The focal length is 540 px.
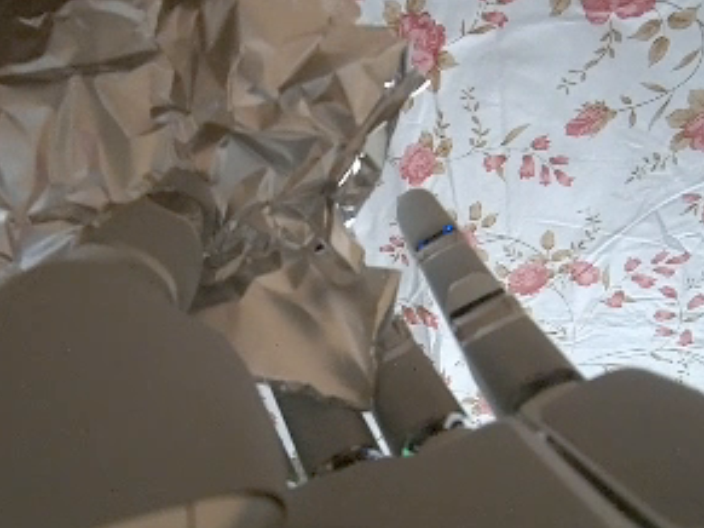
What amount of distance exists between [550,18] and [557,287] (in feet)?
1.017

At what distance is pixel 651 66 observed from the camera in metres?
0.633

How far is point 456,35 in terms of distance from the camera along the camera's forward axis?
634 mm

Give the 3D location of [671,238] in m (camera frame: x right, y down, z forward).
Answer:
(0.375, -0.022, 0.722)

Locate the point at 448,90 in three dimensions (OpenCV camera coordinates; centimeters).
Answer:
(10.3, -17.8, 66.3)

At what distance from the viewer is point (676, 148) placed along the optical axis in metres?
0.670

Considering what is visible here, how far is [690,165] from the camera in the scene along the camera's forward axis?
678 mm

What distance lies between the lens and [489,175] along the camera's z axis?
70.7 centimetres

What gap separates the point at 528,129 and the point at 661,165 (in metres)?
0.151

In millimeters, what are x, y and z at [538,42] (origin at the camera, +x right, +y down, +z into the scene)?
(188, -210, 631)

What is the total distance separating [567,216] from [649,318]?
18.4 centimetres

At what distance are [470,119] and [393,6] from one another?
5.80 inches

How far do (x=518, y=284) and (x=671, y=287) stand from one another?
17.7 centimetres

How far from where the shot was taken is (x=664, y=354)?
2.633 feet

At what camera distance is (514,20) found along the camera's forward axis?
0.623m

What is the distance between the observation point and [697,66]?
24.78 inches

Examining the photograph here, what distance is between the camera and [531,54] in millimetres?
638
